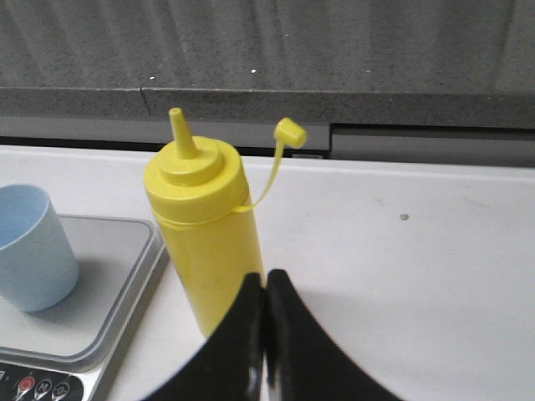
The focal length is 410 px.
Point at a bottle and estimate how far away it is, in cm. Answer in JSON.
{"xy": [196, 181], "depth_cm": 23.1}
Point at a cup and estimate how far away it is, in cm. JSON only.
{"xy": [39, 271], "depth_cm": 30.5}
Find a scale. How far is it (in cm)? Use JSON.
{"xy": [58, 350], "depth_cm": 31.1}
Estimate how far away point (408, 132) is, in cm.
47.7
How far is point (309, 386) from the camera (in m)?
0.064
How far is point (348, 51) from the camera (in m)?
0.518
